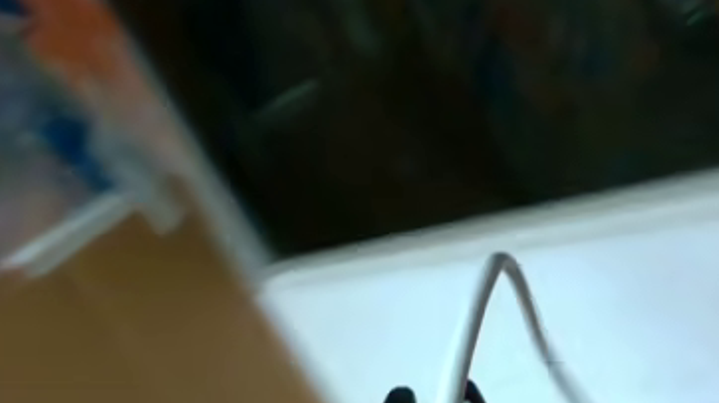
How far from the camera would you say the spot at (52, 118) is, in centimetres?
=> ~106 cm
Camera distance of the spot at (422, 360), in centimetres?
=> ~100 cm
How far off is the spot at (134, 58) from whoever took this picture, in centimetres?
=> ~115 cm
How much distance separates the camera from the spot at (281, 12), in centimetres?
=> ~121 cm
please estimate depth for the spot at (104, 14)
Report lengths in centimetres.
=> ~113 cm
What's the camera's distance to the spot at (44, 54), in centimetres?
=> ~106 cm
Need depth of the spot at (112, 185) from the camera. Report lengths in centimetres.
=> ~110 cm
